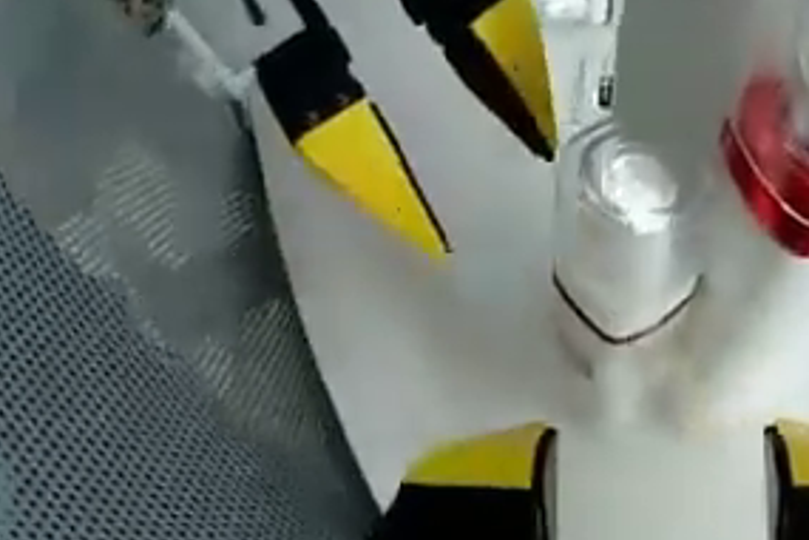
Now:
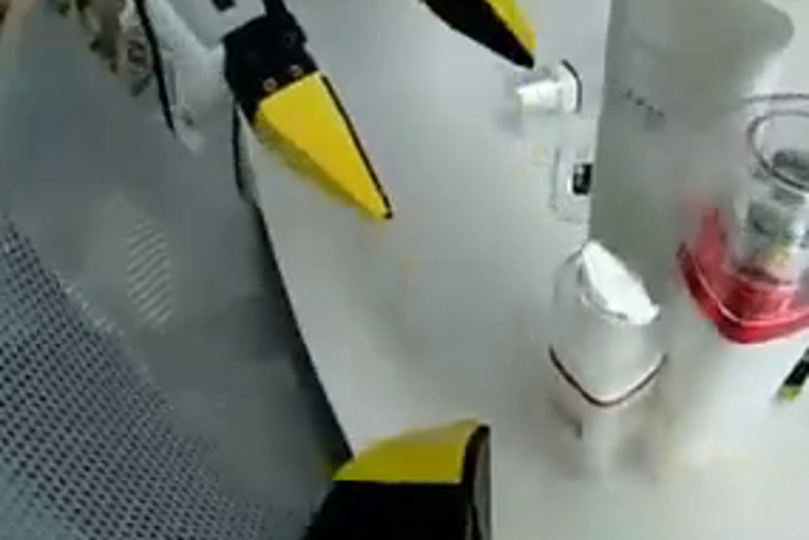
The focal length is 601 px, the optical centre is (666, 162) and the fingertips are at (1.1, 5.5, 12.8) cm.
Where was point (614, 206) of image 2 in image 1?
[639, 85]
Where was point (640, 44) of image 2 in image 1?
out of view
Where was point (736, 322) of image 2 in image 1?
[800, 225]
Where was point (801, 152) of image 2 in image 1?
out of view
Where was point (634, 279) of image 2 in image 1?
[662, 171]
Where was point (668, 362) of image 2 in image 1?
[704, 287]
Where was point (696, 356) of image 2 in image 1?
[742, 279]
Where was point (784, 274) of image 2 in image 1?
out of view
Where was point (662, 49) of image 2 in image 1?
out of view
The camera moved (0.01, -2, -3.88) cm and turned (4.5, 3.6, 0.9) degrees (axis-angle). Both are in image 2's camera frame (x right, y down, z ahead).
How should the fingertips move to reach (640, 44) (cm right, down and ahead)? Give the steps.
Same point in image 1: out of view, so can't triangulate
Depth: about 16.1 cm
Right of the camera = (x - centre x) * depth / focal length = (640 - 666) * 16.1 / 601 = -0.7 cm
Down from the camera = (y - centre y) * depth / focal length = (44 - 162) * 16.1 / 601 = -3.2 cm
Offset = (right, down, depth) - fingertips = (-0.7, -3.2, 16.1) - (1.1, 5.5, 12.8) = (-1.8, -8.7, 3.3) cm
Would the fingertips close on that exact spot? no
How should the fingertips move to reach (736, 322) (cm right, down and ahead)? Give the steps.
Same point in image 1: (800, 225)
Lens distortion: small
Without the rotation = (800, 225) rotated by (-4.5, -3.6, -0.9) degrees = (763, 270)
Parallax in y = 270 - 322 = -52 px
Pixels from centre = 270 - 162 = 108 px
Depth = (focal length * move down - pixels from centre * move ahead) / parallax = (601 * (-2) - 108 * (-3.88)) / (-52) = (-1202 - (-419.04)) / (-52) = -782.96 / (-52) = 15.1 cm
Right of the camera = (x - centre x) * depth / focal length = (736 - 666) * 15.1 / 601 = 1.8 cm
Down from the camera = (y - centre y) * depth / focal length = (322 - 162) * 15.1 / 601 = 4.0 cm
Offset = (right, down, depth) - fingertips = (1.8, 4.0, 15.1) - (1.1, 5.5, 12.8) = (0.7, -1.5, 2.3) cm
Would the fingertips close on that exact spot? no
